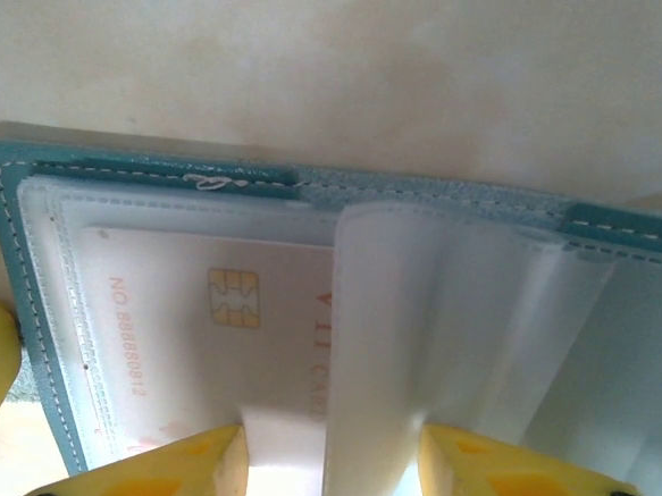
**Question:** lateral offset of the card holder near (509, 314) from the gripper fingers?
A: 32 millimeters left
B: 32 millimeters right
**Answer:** B

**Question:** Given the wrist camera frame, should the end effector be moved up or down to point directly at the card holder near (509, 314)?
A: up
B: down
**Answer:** A

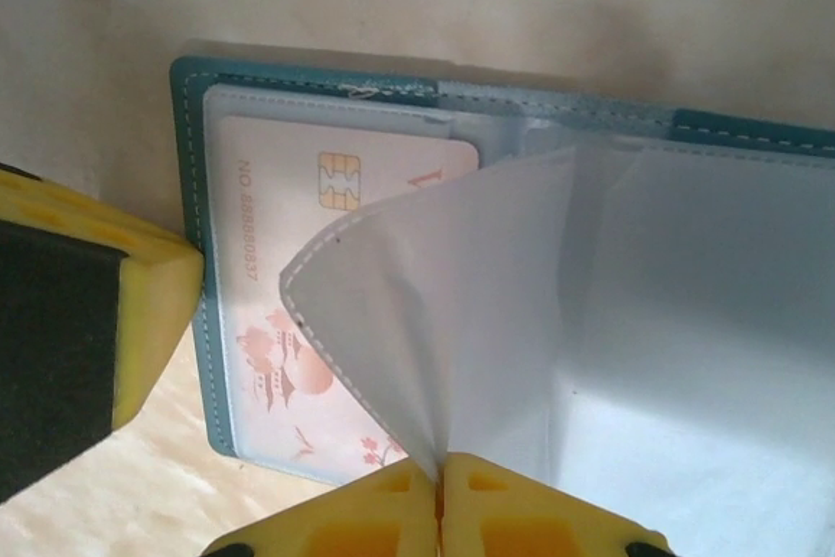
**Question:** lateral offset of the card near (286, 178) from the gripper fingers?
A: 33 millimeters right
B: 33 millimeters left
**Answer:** B

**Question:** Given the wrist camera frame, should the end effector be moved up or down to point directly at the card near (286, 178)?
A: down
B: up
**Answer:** B

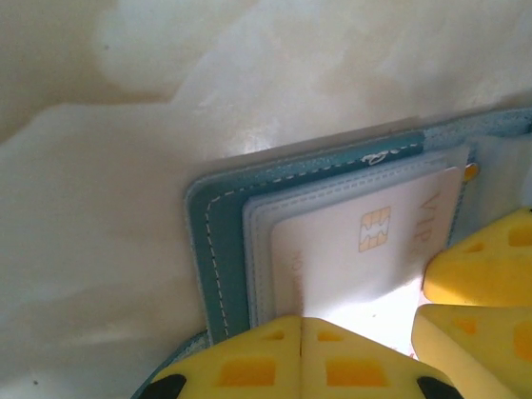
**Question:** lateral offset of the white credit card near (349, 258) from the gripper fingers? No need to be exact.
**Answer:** 12 millimeters right

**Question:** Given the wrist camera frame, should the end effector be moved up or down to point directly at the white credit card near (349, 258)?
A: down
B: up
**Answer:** B

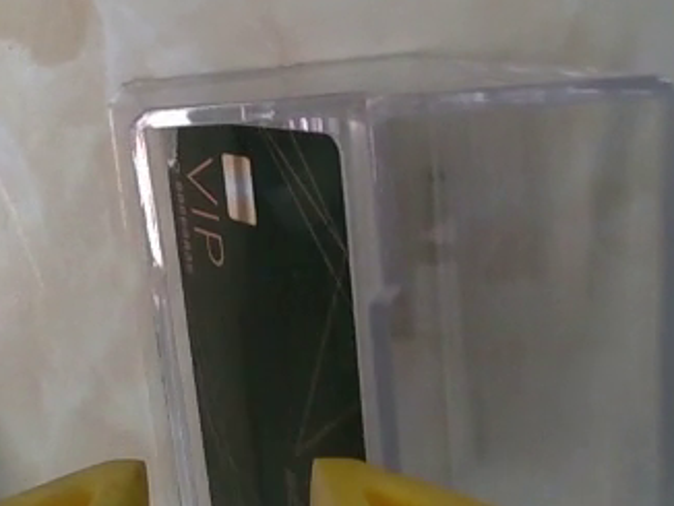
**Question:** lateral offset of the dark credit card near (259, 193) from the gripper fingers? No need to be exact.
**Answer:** 5 millimeters right

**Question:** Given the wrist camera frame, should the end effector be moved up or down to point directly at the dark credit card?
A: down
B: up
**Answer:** B

